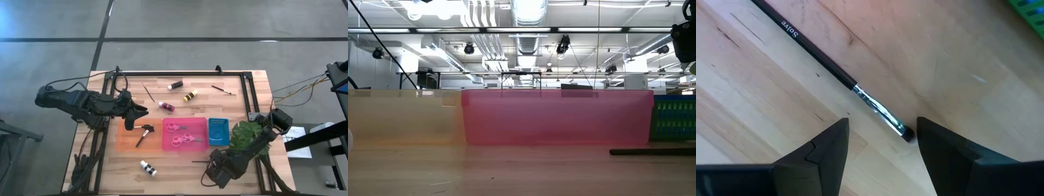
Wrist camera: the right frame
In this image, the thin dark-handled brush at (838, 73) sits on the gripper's left.
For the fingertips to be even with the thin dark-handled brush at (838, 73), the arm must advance 0.006 m.
